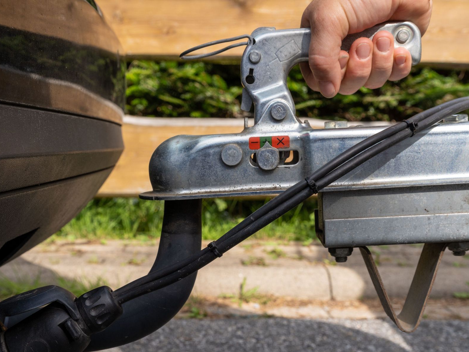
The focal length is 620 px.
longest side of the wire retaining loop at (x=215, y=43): 66 mm
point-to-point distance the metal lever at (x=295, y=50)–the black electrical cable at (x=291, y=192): 131 mm
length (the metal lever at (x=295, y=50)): 152 mm
